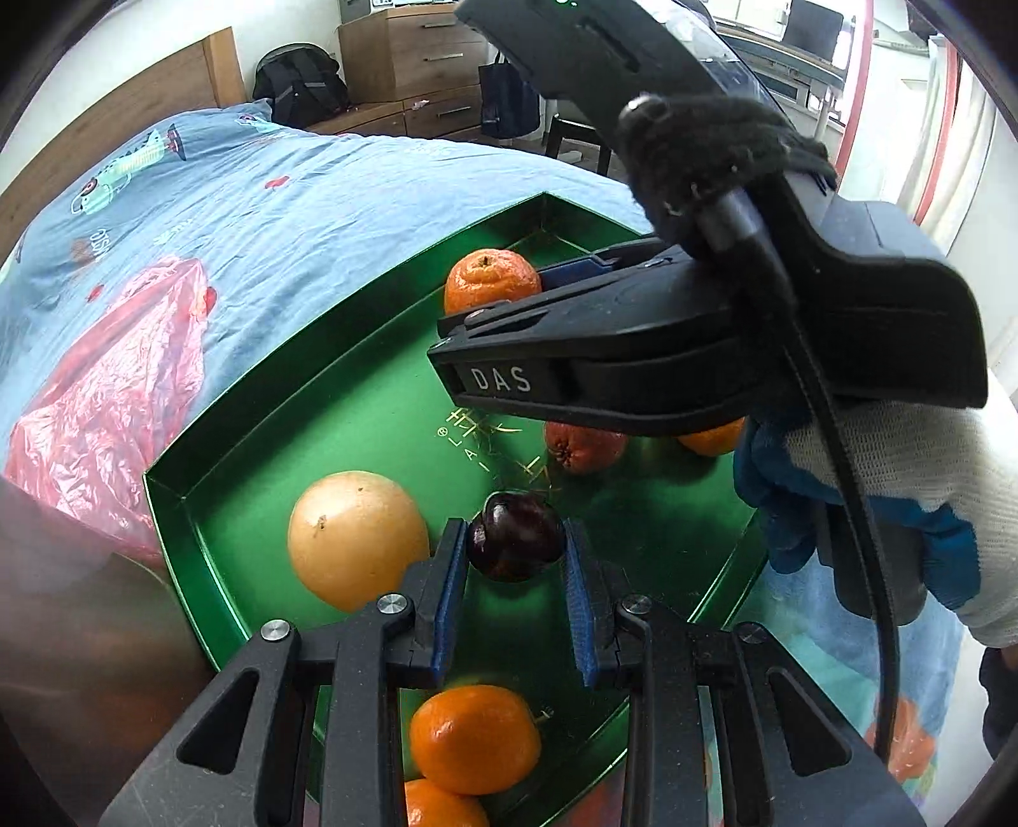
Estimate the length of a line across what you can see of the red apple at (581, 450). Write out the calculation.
Actual span ≈ 2.9 cm
Edge pixels: (546, 444), (619, 457)
Span in pixels = √((619 - 546)² + (457 - 444)²) = 74 px
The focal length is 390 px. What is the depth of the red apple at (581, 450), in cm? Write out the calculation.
Distance = focal length · actual span / span in pixels = 390 · 2.9 / 74 = 15.3 cm
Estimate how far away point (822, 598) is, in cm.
12.3
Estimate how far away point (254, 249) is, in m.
0.281
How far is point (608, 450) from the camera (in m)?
0.144
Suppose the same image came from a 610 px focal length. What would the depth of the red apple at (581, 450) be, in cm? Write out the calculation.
Distance = focal length · actual span / span in pixels = 610 · 2.9 / 74 = 23.9 cm
